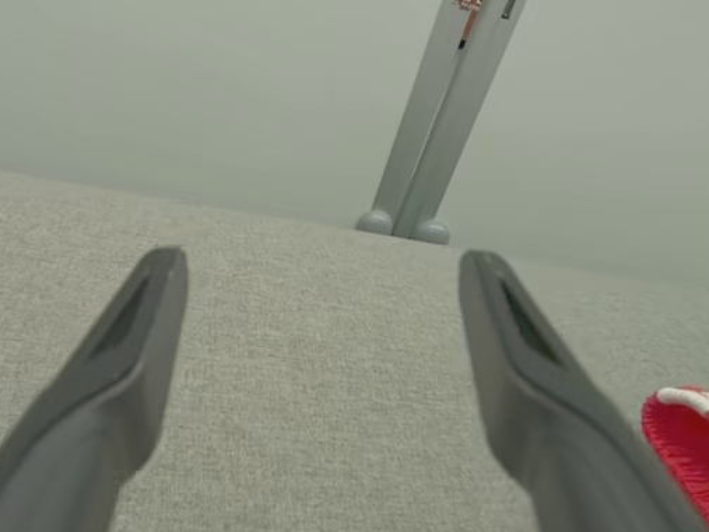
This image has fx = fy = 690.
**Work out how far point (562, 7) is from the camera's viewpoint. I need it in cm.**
65.5 cm.

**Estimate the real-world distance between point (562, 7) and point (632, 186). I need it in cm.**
22.8 cm.

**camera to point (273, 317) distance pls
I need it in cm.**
31.4 cm.

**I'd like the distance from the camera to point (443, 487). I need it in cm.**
25.7 cm.

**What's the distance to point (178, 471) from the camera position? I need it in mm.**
227 mm.

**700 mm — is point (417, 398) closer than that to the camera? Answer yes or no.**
Yes.

